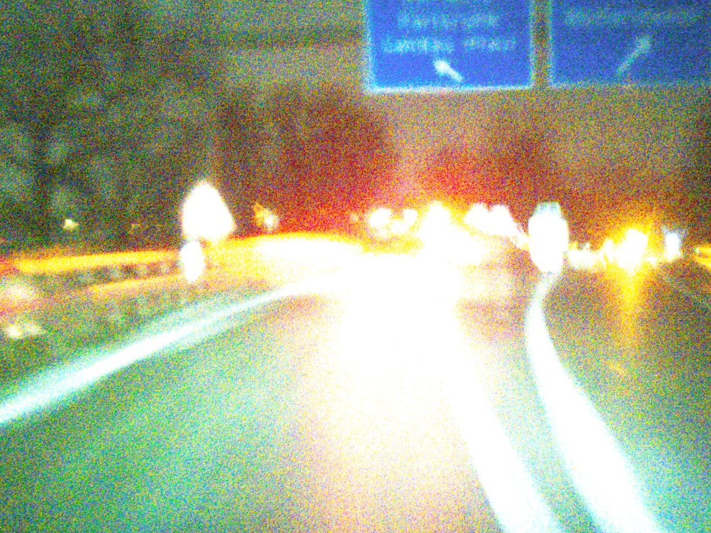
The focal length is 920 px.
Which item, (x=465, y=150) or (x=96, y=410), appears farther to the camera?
(x=465, y=150)

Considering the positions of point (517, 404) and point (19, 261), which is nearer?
point (517, 404)

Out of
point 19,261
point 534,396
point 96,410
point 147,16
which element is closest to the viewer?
point 96,410

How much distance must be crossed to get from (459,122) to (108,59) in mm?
9143

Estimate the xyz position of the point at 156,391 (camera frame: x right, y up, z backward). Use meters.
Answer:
(-1.92, -1.15, -8.99)

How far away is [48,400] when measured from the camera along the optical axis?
8585mm

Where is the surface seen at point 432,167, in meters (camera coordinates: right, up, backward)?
(2.09, 2.56, -24.90)

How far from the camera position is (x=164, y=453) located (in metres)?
6.64

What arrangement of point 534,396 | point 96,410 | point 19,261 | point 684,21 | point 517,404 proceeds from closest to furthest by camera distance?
point 96,410
point 517,404
point 534,396
point 19,261
point 684,21

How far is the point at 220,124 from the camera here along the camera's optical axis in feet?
81.2

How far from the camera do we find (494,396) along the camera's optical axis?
8955mm

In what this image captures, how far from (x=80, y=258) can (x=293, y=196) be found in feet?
41.3

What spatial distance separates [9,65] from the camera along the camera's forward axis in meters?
24.4

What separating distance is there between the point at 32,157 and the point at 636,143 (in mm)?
18963

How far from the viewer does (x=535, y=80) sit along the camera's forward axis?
2442cm

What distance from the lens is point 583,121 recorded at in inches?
967

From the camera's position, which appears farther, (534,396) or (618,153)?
(618,153)

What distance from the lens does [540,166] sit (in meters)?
24.9

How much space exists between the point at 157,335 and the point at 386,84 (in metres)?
13.1

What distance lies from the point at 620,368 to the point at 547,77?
14708 millimetres

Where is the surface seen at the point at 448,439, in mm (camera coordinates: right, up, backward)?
(723, -1283, -7232)

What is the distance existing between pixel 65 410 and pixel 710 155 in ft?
68.0

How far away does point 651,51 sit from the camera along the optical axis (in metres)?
24.3
